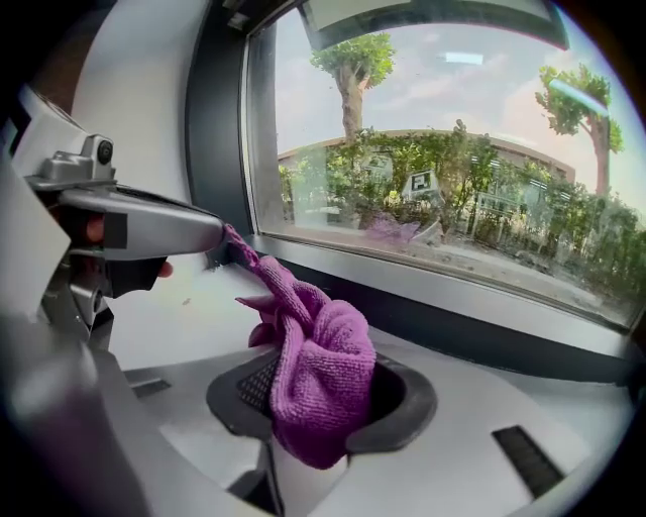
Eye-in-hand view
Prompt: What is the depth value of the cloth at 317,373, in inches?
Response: 2.7 inches

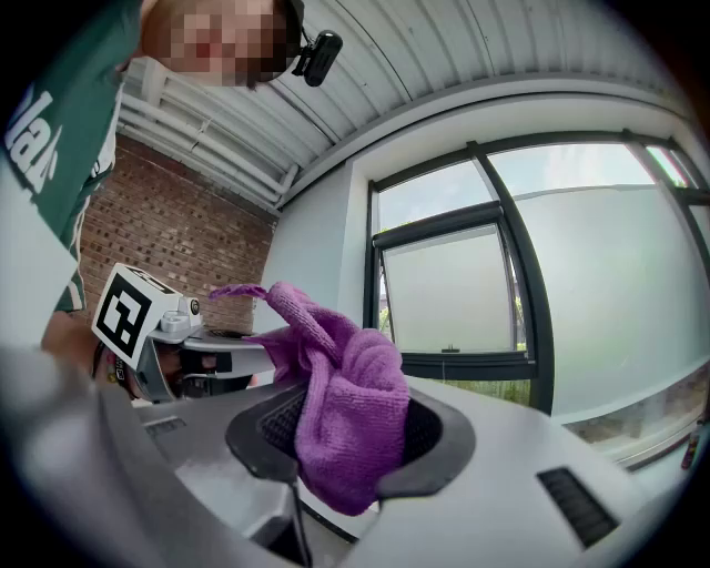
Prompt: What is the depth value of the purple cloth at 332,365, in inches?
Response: 3.7 inches

